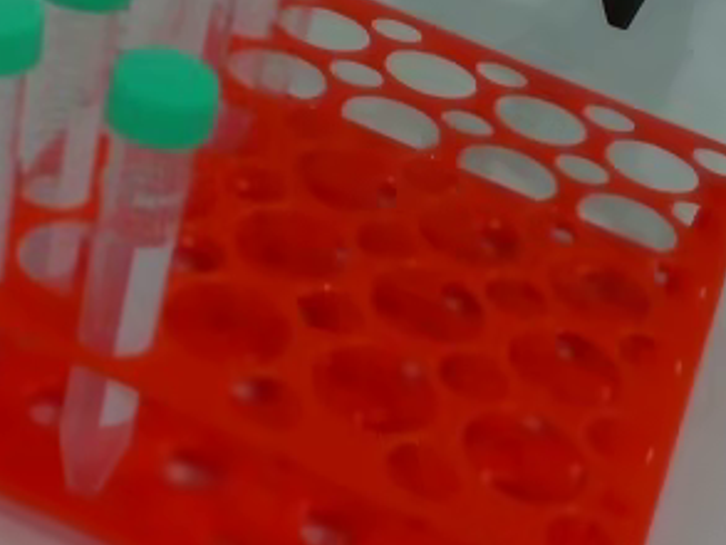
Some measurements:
Question: Is the separation between pixel (8, 348) and the camera under 20 centimetres?
Answer: no

Question: How much distance lies between pixel (112, 526) and pixel (214, 380), point to point (cm)?
Answer: 4.8

Question: For pixel (704, 102) and pixel (214, 380), whose distance to the camera is larger?
Answer: pixel (704, 102)

Question: Let me know how far beyond pixel (112, 526) pixel (328, 149) sits along the viewing direction. (in cm)
Answer: 5.9

Question: What is the distance between the camera and pixel (563, 147) (cm)?
Answer: 43.2

Question: Range to pixel (511, 300) (cm)?
Answer: 37.5

